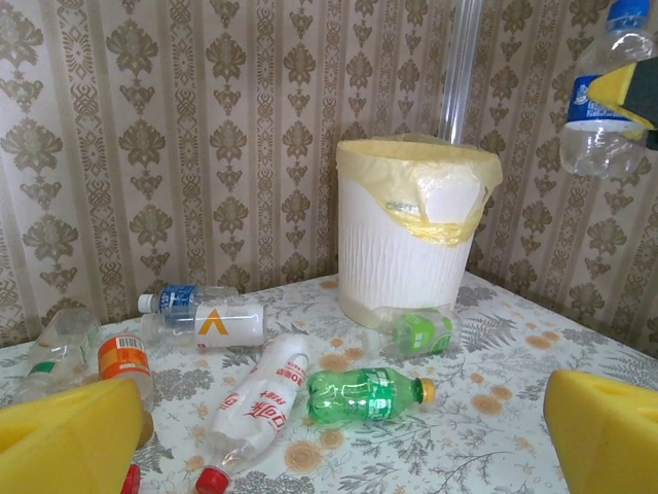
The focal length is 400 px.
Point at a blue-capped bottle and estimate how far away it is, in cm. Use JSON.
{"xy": [601, 144], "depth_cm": 35.7}
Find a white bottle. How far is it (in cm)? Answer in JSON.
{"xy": [254, 412], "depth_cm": 45.6}
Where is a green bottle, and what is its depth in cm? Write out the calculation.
Position in the image: (362, 393)
Edge pixels: (309, 397), (435, 390)
Span in pixels = sqrt((435 - 309)^2 + (397 - 390)^2) = 126 px
Physical span ≈ 15.9 cm
Distance from the camera = focal length * physical span / span in pixels = 400 * 15.9 / 126 = 50.5 cm
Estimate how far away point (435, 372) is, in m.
0.60
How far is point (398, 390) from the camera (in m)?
0.49
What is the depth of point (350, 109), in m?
0.83
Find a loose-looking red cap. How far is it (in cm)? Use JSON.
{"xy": [209, 475], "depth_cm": 38.6}
